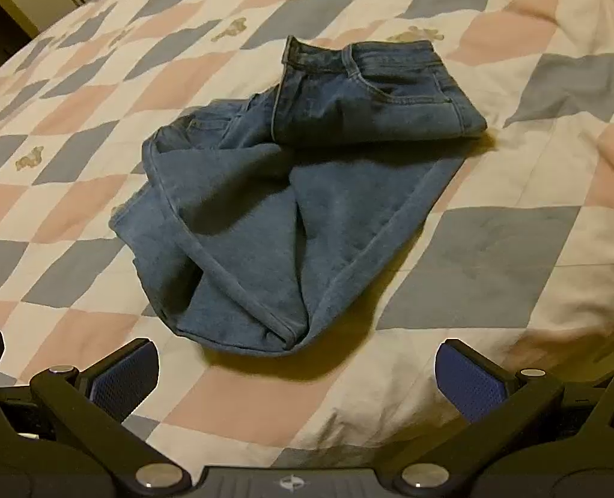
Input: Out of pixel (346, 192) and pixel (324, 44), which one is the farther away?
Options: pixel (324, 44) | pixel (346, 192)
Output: pixel (324, 44)
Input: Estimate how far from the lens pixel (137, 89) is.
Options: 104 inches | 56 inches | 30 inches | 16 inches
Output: 30 inches
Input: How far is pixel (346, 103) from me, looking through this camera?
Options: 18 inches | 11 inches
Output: 18 inches
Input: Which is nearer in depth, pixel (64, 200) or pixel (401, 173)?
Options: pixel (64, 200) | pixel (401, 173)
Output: pixel (401, 173)
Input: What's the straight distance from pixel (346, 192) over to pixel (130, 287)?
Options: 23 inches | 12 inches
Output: 12 inches
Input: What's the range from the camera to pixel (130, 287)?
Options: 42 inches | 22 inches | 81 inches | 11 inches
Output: 22 inches
